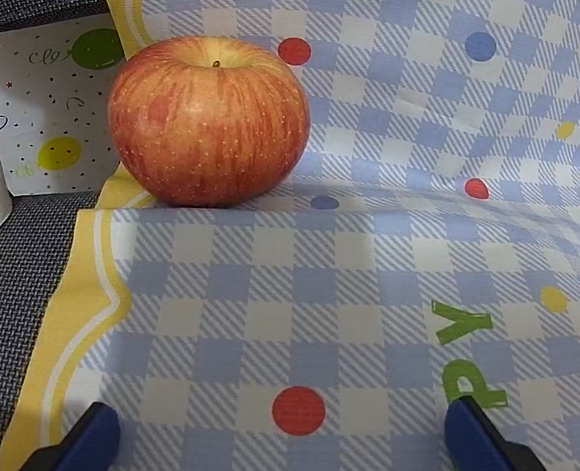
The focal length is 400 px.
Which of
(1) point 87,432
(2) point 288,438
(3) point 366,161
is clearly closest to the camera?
(1) point 87,432

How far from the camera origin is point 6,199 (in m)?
0.158

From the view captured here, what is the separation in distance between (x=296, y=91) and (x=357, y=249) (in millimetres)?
68

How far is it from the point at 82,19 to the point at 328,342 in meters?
0.317

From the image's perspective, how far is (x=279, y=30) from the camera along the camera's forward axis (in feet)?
0.553

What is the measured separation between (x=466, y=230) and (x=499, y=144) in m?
0.077

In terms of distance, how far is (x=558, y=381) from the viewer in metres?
0.111

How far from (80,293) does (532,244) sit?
19.1 cm

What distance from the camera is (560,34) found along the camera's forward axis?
0.147 meters

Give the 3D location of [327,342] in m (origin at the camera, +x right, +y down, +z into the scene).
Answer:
(0.012, 0.034, 0.125)

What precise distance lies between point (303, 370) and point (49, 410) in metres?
0.085

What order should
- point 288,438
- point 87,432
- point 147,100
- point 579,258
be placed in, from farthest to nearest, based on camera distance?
point 579,258, point 147,100, point 288,438, point 87,432

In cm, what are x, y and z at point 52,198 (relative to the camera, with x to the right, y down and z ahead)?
(-11.7, -2.2, 17.4)

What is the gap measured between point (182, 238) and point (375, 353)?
84mm

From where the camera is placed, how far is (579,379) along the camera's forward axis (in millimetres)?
110

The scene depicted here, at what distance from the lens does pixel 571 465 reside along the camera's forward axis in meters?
0.089

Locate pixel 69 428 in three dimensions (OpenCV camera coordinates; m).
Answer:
(-0.069, 0.057, 0.100)

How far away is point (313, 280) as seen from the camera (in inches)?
5.61

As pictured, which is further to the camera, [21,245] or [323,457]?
[21,245]

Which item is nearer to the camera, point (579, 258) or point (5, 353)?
point (5, 353)

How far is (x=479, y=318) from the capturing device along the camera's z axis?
13.1cm

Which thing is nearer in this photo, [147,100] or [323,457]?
[323,457]

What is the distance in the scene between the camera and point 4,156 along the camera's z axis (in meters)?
0.324
